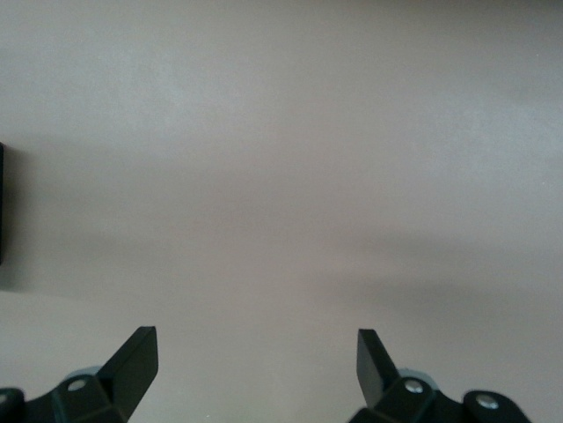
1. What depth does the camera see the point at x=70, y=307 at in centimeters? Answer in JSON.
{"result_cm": 59.9}
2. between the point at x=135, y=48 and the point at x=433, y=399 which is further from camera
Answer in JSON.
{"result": "point at x=135, y=48"}
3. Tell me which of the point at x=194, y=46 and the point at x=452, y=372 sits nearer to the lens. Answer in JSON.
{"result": "point at x=194, y=46"}
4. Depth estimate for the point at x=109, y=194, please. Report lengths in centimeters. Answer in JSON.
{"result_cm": 55.9}
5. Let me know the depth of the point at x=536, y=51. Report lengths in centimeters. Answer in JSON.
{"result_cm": 49.5}
